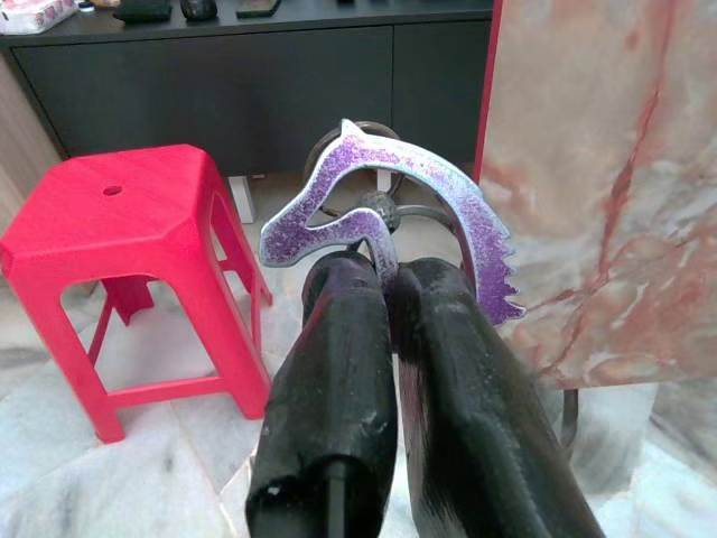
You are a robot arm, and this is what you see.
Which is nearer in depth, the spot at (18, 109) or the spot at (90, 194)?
the spot at (90, 194)

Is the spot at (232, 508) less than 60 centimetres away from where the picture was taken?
nope

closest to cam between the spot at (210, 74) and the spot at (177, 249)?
the spot at (177, 249)

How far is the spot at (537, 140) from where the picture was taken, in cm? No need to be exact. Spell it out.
thirty-eight centimetres

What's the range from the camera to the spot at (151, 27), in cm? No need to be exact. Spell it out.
eighty-eight centimetres

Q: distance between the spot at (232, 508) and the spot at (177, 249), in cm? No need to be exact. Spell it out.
forty-five centimetres

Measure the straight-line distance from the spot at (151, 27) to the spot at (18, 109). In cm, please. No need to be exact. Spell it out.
thirty-two centimetres

